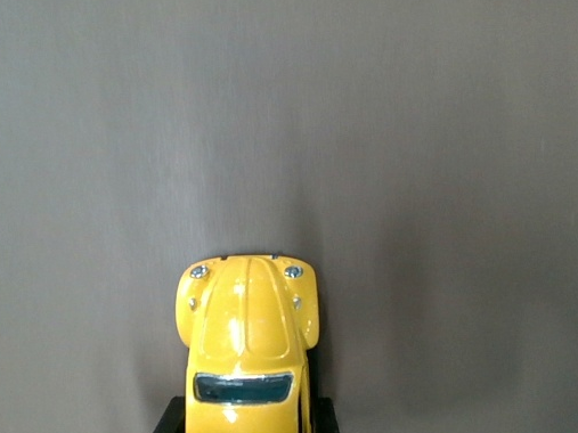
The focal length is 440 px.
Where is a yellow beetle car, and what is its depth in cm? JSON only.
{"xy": [245, 307], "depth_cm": 13.3}
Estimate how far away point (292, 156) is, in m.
0.152
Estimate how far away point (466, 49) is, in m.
0.147
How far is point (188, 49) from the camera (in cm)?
15.2
